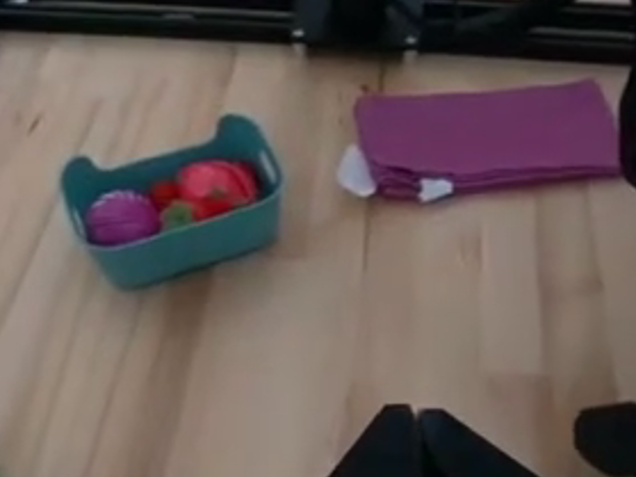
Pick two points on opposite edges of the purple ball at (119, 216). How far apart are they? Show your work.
Actual size ≈ 5.0 cm
Endpoints: (86, 223), (155, 210)
Size in the image = √((155 - 86)² + (223 - 210)²) = 70 px
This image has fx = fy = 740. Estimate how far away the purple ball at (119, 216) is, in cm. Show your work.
Depth = focal length × actual size / size in the image = 740 × 5.0 / 70 = 52.9 cm
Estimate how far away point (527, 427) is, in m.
0.492
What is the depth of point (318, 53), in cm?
71.7
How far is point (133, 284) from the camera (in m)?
0.539
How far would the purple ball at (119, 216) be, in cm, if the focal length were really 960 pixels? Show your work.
Depth = focal length × actual size / size in the image = 960 × 5.0 / 70 = 68.6 cm
